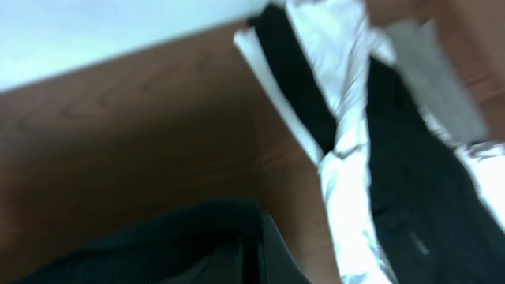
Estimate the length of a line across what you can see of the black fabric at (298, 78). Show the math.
Real span ~ 6.7 cm
Edge pixels: (280, 87), (311, 72)
Apparent span = sqrt((311 - 280)**2 + (87 - 72)**2) = 34 px
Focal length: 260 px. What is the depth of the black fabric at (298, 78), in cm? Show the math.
Depth = focal length * real span / apparent span = 260 * 6.7 / 34 = 51.2 cm
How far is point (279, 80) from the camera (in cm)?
51.8
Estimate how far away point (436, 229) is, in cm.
39.7
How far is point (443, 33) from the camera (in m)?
0.51
